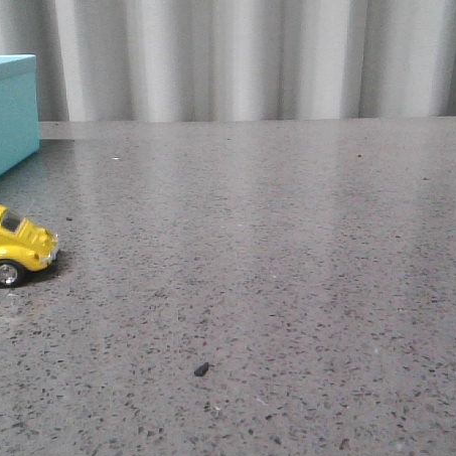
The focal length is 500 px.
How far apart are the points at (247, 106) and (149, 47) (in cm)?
15.8
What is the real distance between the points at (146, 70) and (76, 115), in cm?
12.3
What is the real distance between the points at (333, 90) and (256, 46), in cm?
12.5
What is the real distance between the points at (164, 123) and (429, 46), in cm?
38.4
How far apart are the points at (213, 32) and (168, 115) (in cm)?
15.4
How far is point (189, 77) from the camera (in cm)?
74.2
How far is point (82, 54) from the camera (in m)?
0.697
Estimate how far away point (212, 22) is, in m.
0.752
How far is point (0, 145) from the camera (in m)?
0.472
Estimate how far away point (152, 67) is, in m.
0.696
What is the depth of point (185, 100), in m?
0.746
